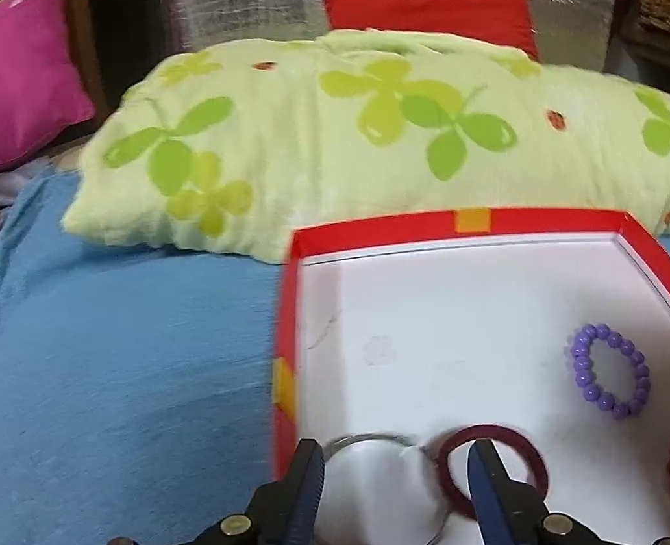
**Question:** Which one is deeper in the image, the red cushion seen at x=432, y=16 or point x=570, y=294? Format: JSON
**Answer:** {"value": "red cushion seen at x=432, y=16"}

**Question:** How far off is point x=522, y=237 from whoever took this picture, in inches? Format: JSON
**Answer:** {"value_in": 10.8}

**Question:** which of the white floor seen at x=458, y=335 and the green clover-print pillow seen at x=393, y=143 does the camera see from farther away
Format: JSON
**Answer:** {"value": "green clover-print pillow"}

**Question:** Need to know the nearer one: point x=233, y=368 or point x=486, y=221. Format: JSON
**Answer:** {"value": "point x=233, y=368"}

